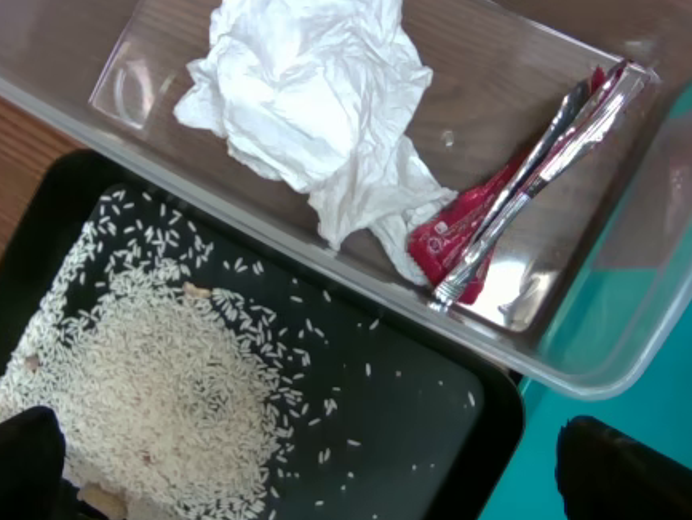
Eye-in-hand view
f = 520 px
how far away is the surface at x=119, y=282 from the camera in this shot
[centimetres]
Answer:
Its depth is about 29.7 centimetres.
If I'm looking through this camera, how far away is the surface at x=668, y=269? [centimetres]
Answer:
19.1 centimetres from the camera.
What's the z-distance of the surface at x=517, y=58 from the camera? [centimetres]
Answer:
Around 29.2 centimetres.
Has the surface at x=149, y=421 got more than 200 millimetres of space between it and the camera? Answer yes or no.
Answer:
Yes
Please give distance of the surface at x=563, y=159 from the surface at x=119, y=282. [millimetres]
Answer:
Around 245 millimetres.
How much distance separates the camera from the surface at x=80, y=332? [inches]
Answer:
Somewhere near 11.7 inches.
